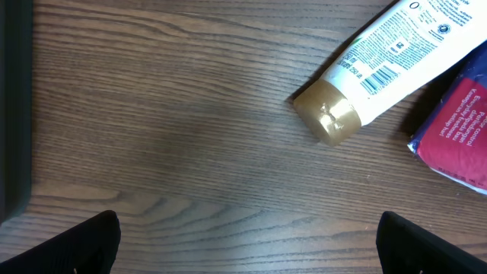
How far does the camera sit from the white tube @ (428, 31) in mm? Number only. 170
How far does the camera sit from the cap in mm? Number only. 170
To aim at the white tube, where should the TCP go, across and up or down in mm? 129 to the right; 64 up
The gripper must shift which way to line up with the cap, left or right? right
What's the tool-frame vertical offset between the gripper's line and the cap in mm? 15 up
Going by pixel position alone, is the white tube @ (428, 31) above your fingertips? yes
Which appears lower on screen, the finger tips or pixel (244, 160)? the finger tips
